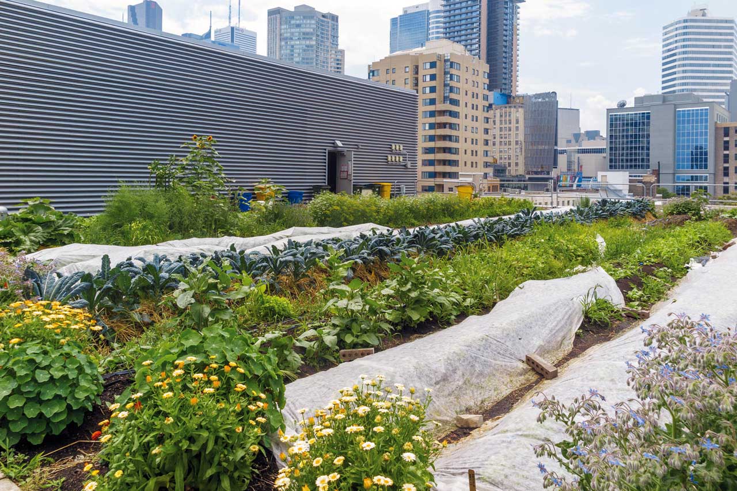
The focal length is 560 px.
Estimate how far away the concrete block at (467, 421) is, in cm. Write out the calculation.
Edge pixels: (455, 420), (483, 421)
Real size ≈ 15.1 cm
Size in the image = √((483 − 455)² + (421 − 420)²) = 28 px
Depth = focal length × real size ÷ size in the image = 560 × 15.1 ÷ 28 = 302.0 cm
